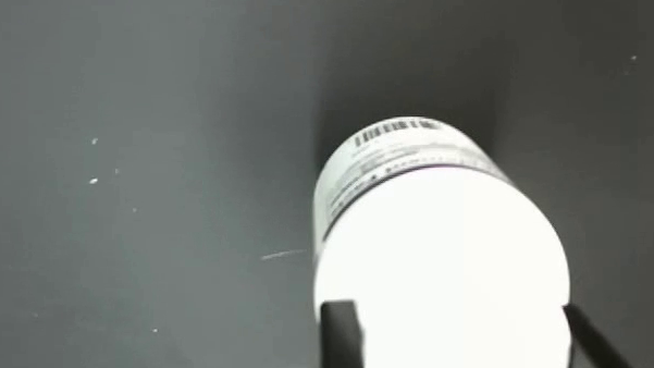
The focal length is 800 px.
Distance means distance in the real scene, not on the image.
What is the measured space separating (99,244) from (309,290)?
73mm

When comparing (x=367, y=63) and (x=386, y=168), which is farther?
(x=367, y=63)

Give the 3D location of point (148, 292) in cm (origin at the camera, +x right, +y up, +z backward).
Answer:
(-6.2, -3.8, -27.3)

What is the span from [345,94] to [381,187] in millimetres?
102

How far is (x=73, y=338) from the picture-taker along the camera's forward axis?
0.904 feet

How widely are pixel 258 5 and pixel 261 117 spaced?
0.034 metres

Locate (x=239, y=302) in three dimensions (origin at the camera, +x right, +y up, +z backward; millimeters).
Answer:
(-30, -41, -275)

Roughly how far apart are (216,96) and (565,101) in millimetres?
112

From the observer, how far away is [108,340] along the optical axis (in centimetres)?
27.6

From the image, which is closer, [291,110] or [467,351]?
[467,351]

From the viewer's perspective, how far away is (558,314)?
0.158m

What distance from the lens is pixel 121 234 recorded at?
10.57 inches

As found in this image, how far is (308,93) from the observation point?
0.260 m

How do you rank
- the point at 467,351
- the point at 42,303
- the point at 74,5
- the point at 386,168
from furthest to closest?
1. the point at 42,303
2. the point at 74,5
3. the point at 386,168
4. the point at 467,351

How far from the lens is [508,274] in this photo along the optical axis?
0.158 m

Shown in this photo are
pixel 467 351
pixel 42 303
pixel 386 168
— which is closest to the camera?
pixel 467 351

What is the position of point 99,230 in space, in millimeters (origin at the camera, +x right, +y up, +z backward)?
(-77, -16, -268)

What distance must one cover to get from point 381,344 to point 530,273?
0.107 feet

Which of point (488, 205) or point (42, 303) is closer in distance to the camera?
point (488, 205)

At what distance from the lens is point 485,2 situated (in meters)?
0.256

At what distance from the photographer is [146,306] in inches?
10.78

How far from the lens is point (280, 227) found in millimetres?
269

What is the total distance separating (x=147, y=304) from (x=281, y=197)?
0.060m
